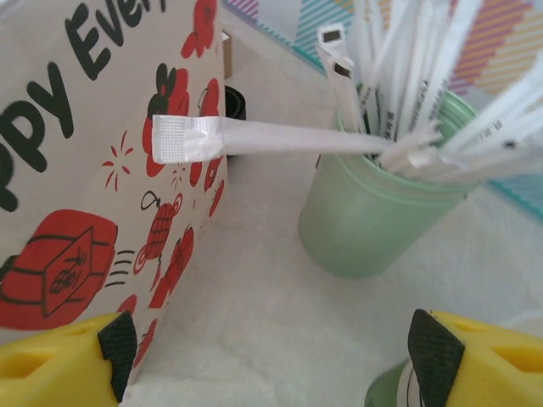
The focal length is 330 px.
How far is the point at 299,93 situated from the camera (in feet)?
1.516

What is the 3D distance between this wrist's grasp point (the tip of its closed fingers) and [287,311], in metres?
0.222

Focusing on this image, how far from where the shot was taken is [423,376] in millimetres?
87

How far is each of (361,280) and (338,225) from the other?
91 mm

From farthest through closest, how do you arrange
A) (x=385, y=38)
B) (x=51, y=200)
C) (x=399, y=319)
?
(x=399, y=319), (x=385, y=38), (x=51, y=200)

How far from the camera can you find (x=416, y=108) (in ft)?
0.779

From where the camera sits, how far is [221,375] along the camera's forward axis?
0.895 ft

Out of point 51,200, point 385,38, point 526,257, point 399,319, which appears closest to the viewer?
point 51,200

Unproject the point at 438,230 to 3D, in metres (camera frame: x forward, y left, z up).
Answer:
(0.365, -0.188, -0.028)

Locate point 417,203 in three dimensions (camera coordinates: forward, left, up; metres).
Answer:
(0.210, -0.094, 0.000)

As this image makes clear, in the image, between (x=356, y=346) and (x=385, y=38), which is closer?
(x=385, y=38)

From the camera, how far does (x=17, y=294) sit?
97 mm

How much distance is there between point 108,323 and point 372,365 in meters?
0.266

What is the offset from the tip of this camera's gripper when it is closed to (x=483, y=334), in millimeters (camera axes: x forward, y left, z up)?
(-19, -47, 6)

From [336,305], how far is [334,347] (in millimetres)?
37

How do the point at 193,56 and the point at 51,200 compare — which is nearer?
the point at 51,200

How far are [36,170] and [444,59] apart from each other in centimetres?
23.7

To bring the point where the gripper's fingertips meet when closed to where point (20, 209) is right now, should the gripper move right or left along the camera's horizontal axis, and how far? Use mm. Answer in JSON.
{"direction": "left", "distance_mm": 69}

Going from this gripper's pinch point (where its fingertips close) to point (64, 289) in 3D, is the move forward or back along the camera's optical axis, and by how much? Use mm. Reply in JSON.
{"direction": "forward", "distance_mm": 27}

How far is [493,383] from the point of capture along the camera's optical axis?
0.061 meters

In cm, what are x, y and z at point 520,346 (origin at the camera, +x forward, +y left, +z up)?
(6.9, -5.3, -3.0)

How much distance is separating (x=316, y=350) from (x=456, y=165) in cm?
20.1

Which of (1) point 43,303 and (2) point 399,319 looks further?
(2) point 399,319

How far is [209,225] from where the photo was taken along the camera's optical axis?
0.344m

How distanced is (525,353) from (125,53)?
14.3cm

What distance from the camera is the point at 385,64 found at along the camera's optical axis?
0.717 ft

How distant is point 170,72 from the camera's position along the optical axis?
0.510ft
